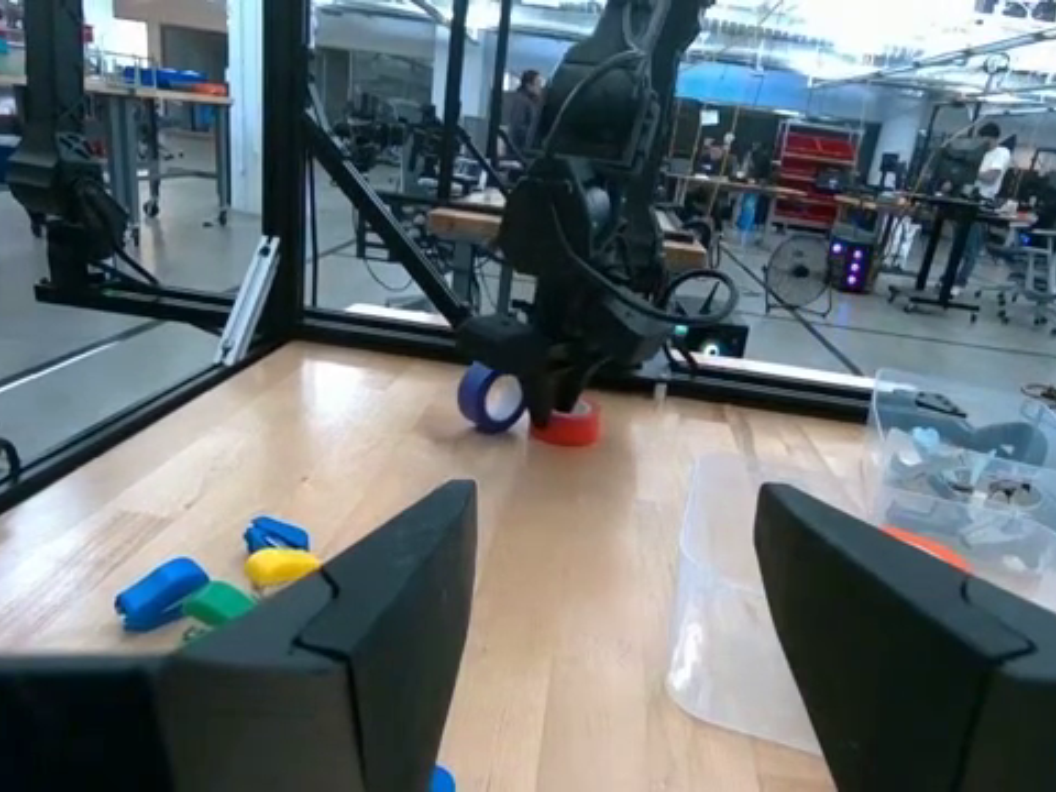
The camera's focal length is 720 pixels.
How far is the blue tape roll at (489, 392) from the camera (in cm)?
61.3
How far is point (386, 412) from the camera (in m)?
0.621
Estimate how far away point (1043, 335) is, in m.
4.491
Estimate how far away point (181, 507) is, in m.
0.439
